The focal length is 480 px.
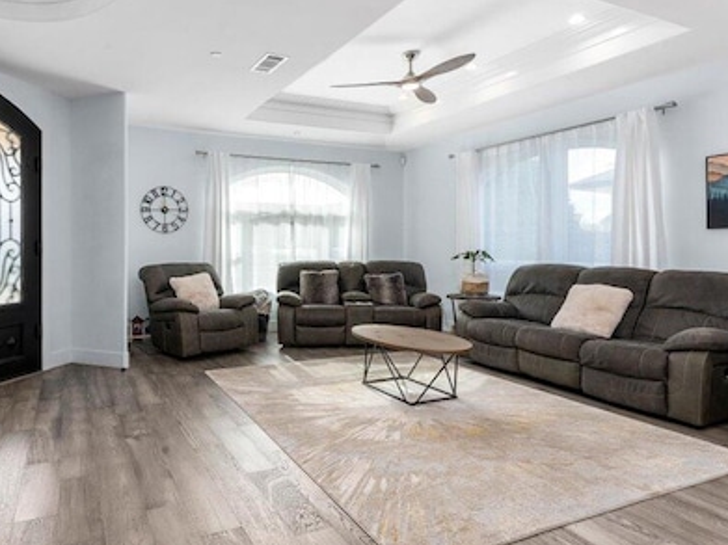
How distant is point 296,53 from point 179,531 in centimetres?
336

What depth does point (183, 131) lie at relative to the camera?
6101 millimetres

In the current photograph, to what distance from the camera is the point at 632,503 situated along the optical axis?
101 inches

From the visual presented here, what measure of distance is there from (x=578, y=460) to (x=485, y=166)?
4343 mm

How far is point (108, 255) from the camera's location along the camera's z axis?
4.43 m

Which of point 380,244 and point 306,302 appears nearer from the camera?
point 306,302

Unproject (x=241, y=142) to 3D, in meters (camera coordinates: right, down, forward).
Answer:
(-1.79, -1.87, 6.58)

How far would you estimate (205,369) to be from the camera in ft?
15.1

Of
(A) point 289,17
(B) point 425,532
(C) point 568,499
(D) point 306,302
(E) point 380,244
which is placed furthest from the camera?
(E) point 380,244

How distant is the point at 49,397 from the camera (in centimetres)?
353

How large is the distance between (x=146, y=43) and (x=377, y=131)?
406 cm

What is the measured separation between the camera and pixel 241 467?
2.60 m

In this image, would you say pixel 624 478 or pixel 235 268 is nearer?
pixel 624 478

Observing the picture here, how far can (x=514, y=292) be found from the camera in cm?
579

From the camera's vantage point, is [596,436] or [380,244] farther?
[380,244]

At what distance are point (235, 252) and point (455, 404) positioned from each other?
3895 millimetres

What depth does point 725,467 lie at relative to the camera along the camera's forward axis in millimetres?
3065

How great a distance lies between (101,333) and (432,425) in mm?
3309

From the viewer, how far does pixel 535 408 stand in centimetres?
391

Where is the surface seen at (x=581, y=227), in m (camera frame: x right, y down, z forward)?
(2.23, -0.49, 5.58)

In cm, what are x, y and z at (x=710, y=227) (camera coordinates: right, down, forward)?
(289, -40, 472)

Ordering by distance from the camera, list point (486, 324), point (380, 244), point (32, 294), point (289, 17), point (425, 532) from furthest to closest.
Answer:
point (380, 244), point (486, 324), point (32, 294), point (289, 17), point (425, 532)

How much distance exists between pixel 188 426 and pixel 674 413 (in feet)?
11.0
